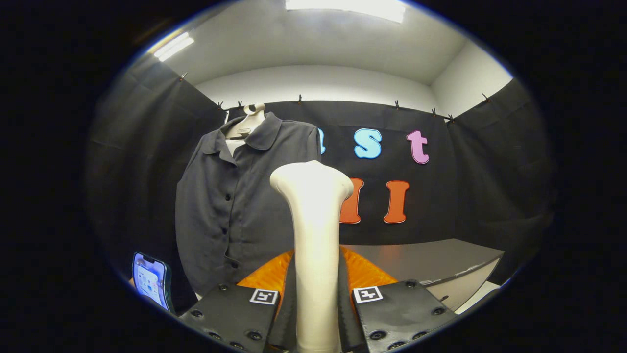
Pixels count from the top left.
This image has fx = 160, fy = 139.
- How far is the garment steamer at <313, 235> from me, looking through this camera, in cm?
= 11.8
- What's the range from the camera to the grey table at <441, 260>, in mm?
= 327
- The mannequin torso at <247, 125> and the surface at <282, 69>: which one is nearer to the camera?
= mannequin torso at <247, 125>
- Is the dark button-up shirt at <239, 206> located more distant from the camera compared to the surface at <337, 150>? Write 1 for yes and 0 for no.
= 0
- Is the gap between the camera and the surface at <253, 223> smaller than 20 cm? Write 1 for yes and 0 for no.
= 0
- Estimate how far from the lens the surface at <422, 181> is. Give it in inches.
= 39.2
